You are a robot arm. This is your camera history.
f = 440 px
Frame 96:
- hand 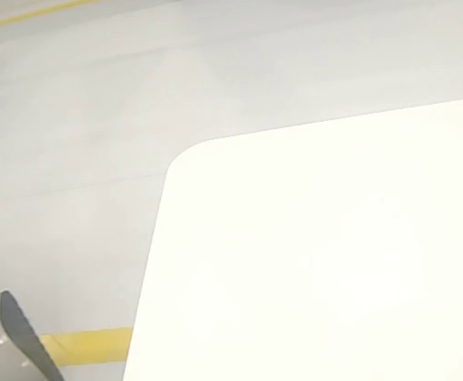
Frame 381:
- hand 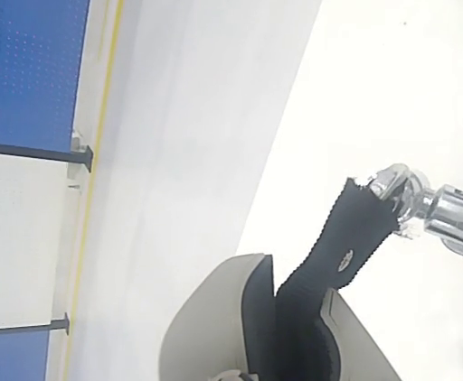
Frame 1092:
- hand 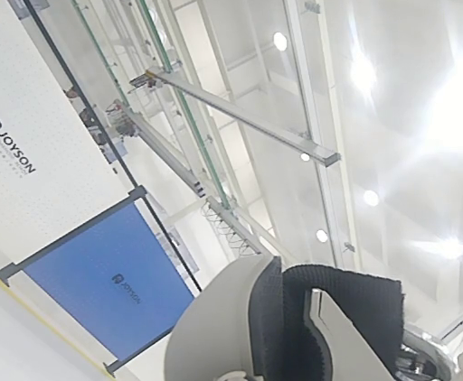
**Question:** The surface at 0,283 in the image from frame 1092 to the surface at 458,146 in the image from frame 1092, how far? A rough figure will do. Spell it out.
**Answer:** Four hundred eighteen centimetres.

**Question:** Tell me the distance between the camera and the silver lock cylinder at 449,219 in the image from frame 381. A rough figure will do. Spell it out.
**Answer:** Thirteen centimetres.

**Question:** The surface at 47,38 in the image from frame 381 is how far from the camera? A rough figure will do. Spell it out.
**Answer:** Two hundred eighty-three centimetres.

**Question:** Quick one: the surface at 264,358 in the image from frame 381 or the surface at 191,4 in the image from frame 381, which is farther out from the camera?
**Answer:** The surface at 191,4 in the image from frame 381.

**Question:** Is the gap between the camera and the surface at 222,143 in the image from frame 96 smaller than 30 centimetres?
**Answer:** No.

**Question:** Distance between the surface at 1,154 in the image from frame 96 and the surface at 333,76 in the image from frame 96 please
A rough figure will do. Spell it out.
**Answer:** One hundred forty-seven centimetres.

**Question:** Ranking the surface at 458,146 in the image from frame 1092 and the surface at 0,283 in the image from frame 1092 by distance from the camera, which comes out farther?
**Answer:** The surface at 458,146 in the image from frame 1092.

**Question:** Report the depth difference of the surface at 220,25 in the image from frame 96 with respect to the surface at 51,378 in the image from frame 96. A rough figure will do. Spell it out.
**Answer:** Two hundred thirty-four centimetres.

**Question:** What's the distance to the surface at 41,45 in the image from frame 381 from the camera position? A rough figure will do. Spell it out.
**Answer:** Two hundred eighty-three centimetres.

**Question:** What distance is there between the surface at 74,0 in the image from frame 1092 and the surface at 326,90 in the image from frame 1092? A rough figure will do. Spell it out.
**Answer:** Four hundred twenty-three centimetres.

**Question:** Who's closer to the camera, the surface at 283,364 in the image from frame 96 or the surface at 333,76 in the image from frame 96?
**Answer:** The surface at 283,364 in the image from frame 96.

